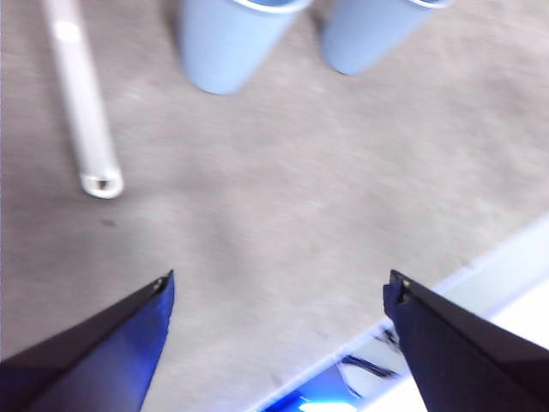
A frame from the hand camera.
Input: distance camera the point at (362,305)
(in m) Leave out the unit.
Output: 0.32
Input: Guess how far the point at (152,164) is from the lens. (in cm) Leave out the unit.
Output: 29
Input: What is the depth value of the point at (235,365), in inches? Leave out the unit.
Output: 10
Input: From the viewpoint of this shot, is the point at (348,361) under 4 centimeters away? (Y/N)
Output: N
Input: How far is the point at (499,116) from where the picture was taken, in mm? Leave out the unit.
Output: 483
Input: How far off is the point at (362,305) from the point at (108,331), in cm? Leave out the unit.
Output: 27
